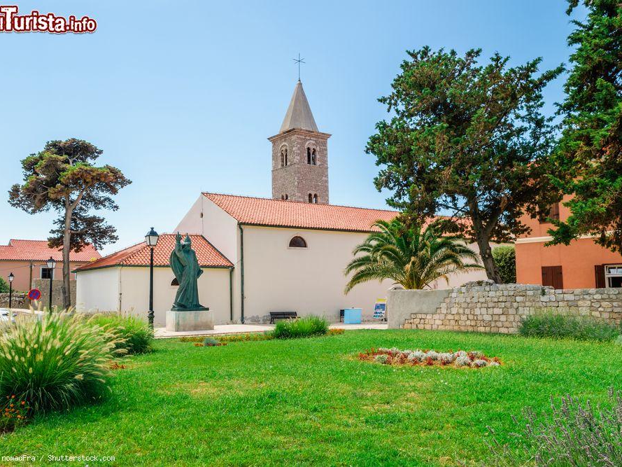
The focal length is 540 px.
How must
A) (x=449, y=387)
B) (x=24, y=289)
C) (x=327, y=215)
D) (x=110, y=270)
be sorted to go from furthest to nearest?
(x=24, y=289) > (x=327, y=215) > (x=110, y=270) > (x=449, y=387)

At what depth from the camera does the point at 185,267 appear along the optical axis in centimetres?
2108

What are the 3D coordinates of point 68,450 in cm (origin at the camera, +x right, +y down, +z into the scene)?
(-238, 213, 525)

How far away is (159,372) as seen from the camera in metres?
9.56

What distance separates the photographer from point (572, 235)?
16.0 metres

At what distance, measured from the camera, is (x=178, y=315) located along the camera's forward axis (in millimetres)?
20987

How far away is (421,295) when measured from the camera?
1928 centimetres

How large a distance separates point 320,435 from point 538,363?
18.7ft

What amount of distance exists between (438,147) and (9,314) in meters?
14.0

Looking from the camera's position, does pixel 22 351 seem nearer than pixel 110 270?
Yes

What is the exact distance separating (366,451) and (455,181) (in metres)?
13.9

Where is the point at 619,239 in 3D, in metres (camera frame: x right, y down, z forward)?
(9.20, 0.17, 16.20)

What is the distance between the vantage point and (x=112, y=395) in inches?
289

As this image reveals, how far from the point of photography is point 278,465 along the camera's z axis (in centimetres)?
468

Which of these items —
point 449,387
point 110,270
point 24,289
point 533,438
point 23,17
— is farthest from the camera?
point 24,289

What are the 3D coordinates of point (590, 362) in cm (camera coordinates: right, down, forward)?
(489, 225, 948)

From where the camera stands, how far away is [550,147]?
18.5 m

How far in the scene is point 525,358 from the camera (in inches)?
402

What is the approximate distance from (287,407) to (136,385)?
2898mm

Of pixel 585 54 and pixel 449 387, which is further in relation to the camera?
pixel 585 54

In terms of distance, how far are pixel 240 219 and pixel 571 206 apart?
18081 millimetres

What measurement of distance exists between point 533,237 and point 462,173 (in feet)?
25.2
